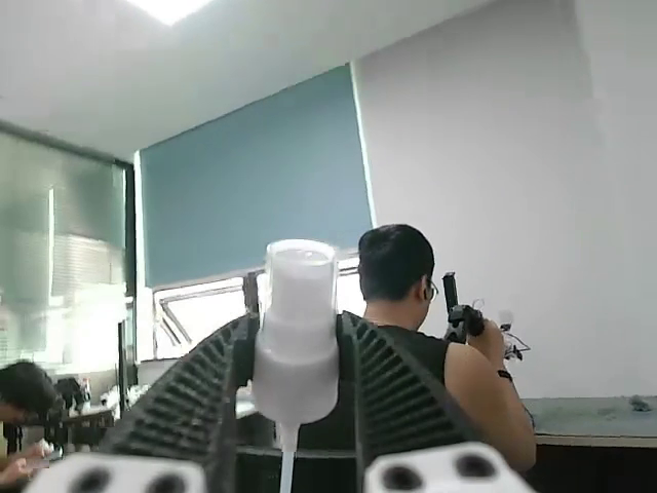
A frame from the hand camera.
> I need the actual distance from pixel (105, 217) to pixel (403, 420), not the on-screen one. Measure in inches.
130.2 inches
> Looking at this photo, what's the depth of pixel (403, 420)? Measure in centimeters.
9.0 centimeters
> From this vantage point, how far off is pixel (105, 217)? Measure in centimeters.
306.0 centimeters
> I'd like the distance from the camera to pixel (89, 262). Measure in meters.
2.908 meters
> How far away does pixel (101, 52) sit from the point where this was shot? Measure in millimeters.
2306 millimeters
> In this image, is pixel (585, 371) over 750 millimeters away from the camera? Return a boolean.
true
